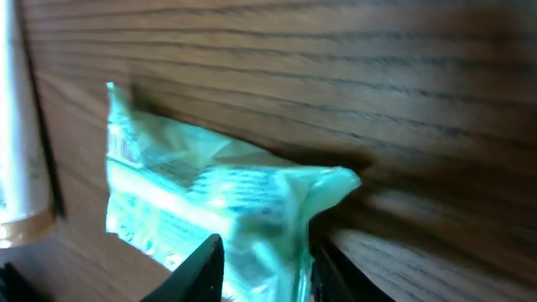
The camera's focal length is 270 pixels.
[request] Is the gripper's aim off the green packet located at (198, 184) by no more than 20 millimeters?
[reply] no
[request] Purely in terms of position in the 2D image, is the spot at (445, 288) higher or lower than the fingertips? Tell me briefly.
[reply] The spot at (445, 288) is lower in the 2D image.
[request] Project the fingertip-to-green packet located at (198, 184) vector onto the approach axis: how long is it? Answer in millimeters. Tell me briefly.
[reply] 22 millimeters along the approach axis.
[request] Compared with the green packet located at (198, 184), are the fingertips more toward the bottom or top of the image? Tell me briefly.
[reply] The fingertips are nearer the bottom of the image than the green packet located at (198, 184).
